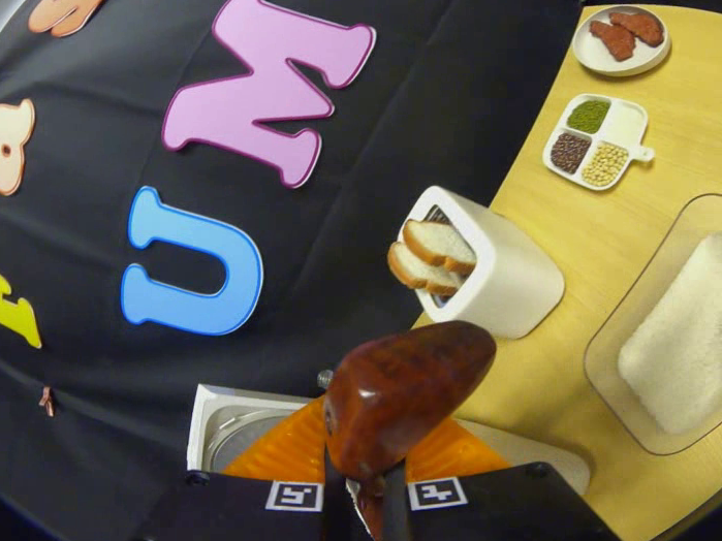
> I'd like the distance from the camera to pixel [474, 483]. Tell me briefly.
The camera is 6.7 cm from pixel [474, 483].
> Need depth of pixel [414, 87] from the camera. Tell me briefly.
51.1 cm from the camera.
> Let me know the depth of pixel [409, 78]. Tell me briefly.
50.2 cm from the camera.
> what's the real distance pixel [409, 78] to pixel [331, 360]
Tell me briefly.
70.6 cm or so.
